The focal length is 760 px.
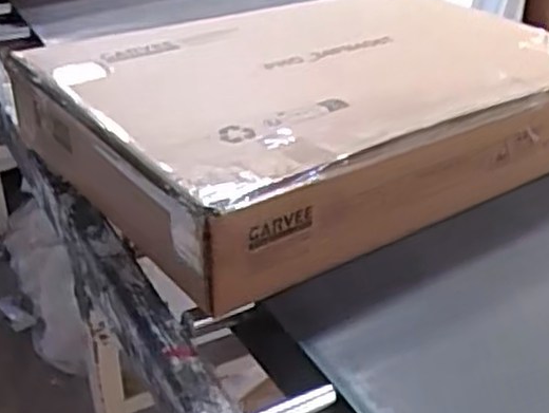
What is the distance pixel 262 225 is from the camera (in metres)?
0.911

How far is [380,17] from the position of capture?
133.5cm

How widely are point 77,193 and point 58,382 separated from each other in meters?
0.851

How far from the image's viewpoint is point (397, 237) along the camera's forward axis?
1.095m

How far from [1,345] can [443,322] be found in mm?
1433

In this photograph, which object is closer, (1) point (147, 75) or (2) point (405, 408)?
(2) point (405, 408)

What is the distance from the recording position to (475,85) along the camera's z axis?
3.791ft

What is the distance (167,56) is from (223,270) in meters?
0.487

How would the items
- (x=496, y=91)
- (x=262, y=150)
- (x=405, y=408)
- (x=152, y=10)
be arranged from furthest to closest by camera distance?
1. (x=152, y=10)
2. (x=496, y=91)
3. (x=262, y=150)
4. (x=405, y=408)

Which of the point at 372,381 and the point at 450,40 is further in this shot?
the point at 450,40

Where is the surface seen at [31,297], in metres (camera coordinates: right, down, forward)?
(-0.630, 0.237, 2.041)

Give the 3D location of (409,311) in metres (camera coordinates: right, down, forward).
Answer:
(0.170, 0.132, 0.947)

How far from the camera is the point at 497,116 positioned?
1.099 metres

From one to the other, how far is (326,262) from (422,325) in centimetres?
16.7

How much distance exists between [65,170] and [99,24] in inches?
29.96

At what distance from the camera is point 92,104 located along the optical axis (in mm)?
1120

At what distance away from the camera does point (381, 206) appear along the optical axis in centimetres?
103.8

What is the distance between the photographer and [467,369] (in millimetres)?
856

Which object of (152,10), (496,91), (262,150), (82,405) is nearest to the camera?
(262,150)

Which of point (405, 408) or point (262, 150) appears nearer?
point (405, 408)

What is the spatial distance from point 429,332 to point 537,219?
1.135ft

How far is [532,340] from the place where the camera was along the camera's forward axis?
888 millimetres

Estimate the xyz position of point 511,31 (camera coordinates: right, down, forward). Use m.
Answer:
(0.406, -0.300, 1.283)
